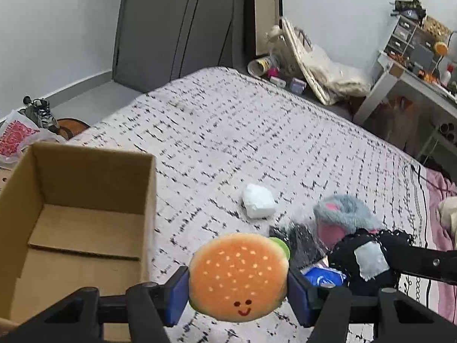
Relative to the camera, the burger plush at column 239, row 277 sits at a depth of 13.0 cm.
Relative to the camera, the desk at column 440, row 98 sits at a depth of 60.7 cm.
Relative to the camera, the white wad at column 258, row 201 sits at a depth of 36.8 cm.
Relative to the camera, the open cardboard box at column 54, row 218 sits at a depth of 28.4 cm.
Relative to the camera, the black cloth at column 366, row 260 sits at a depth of 17.6 cm.
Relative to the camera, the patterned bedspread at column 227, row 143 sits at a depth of 48.3 cm.
